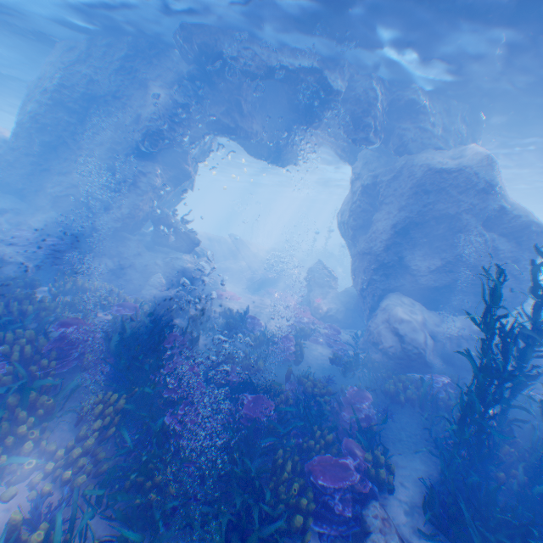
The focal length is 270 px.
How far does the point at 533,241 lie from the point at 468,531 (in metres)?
10.5

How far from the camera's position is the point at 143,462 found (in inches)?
213

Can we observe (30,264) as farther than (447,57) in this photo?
Yes

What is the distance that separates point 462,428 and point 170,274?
45.0ft

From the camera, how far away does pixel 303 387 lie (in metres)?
9.33

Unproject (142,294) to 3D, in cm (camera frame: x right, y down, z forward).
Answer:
(-627, 114, 1324)

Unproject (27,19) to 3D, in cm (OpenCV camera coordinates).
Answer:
(-1082, -1120, 1205)

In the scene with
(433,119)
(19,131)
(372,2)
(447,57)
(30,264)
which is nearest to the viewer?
(372,2)

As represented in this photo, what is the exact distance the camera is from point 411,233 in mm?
12852

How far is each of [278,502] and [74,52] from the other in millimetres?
19344

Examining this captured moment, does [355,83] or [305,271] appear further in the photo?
[305,271]

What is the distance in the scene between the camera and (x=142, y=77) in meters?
12.8

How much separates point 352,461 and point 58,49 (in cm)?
2116

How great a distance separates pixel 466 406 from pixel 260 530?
16.9 ft

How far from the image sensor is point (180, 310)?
13.7m

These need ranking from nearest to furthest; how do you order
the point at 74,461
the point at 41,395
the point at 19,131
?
the point at 74,461
the point at 41,395
the point at 19,131

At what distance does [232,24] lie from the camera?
10258 millimetres

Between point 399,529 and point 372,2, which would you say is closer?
point 399,529

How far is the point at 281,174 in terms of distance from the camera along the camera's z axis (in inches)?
1553

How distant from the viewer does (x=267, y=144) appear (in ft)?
52.4

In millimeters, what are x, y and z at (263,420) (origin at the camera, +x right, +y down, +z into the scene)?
(-214, 3950, 7203)

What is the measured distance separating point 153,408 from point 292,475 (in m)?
3.70

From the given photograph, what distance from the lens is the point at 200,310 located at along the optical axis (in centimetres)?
1600
